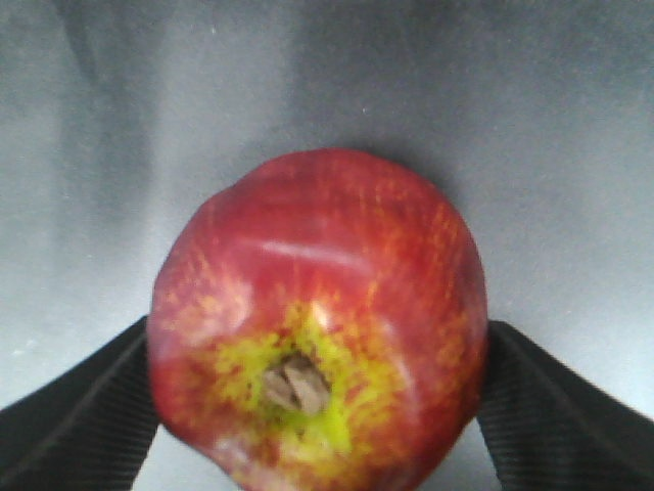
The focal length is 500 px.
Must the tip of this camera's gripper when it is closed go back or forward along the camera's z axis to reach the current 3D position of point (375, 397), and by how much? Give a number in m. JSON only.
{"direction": "back", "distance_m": 0.032}

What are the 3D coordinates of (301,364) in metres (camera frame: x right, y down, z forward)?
(-0.005, 0.024, 0.091)

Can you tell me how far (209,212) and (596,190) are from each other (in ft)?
0.369

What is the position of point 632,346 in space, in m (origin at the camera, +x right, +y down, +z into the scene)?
(0.090, 0.035, 0.152)

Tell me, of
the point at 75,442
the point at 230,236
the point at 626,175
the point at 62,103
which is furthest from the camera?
the point at 62,103

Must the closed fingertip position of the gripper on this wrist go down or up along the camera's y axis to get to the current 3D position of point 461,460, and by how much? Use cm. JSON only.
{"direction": "down", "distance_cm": 4.1}

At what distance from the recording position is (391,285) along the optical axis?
8.9 centimetres

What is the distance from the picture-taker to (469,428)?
0.509 ft

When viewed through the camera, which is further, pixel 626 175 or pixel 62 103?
pixel 62 103

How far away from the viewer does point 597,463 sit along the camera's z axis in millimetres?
66

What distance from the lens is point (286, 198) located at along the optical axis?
94 mm

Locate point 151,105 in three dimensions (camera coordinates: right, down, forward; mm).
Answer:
(-57, -40, 164)

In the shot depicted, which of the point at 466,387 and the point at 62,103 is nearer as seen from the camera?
the point at 466,387

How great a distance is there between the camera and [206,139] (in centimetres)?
16.3

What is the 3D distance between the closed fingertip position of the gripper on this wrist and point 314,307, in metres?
0.036

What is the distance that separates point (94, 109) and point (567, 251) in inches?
6.09

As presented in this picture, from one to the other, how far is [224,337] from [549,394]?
55 millimetres

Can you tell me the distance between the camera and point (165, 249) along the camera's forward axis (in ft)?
0.555

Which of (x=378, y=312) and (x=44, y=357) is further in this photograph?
(x=44, y=357)

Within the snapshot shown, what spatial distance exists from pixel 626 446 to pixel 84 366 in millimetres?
91

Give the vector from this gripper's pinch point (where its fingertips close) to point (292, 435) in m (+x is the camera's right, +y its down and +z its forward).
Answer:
(-0.006, 0.007, -0.028)

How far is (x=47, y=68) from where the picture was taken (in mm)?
168

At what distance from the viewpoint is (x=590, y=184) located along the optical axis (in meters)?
0.148

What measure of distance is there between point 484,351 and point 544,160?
74mm

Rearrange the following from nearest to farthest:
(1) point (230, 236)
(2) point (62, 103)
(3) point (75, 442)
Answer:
(3) point (75, 442), (1) point (230, 236), (2) point (62, 103)

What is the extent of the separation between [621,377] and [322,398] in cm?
10.9

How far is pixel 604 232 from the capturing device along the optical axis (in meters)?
0.149
